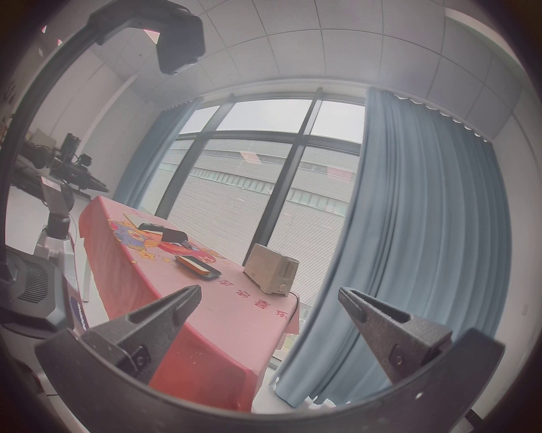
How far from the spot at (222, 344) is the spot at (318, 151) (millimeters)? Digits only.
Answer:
1331
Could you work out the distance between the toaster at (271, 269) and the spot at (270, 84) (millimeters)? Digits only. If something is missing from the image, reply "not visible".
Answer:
2347
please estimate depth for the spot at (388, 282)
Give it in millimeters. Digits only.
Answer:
567
